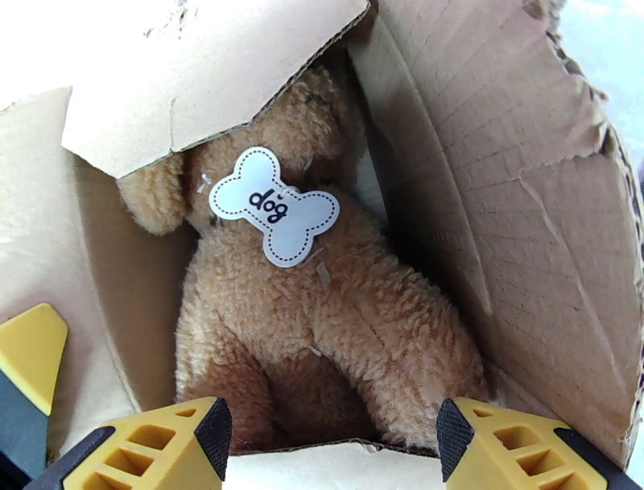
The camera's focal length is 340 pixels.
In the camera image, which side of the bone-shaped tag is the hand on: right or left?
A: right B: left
A
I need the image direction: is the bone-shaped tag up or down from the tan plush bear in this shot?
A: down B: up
B
